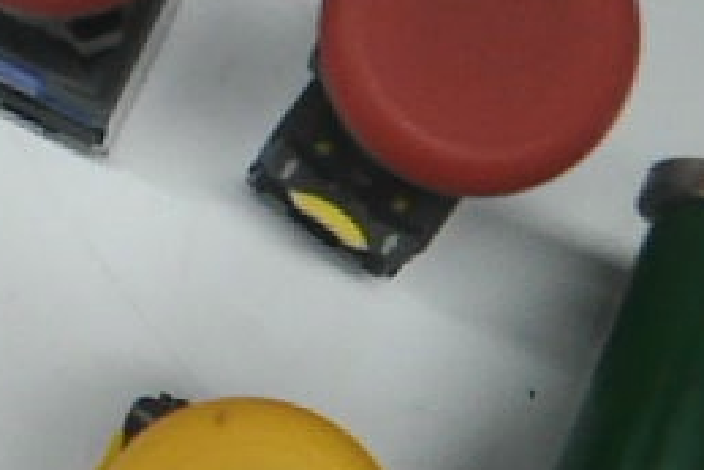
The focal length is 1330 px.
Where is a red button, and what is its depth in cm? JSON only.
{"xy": [482, 28], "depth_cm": 15.8}
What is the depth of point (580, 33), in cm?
15.9
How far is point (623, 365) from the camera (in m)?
0.17
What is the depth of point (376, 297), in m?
0.23
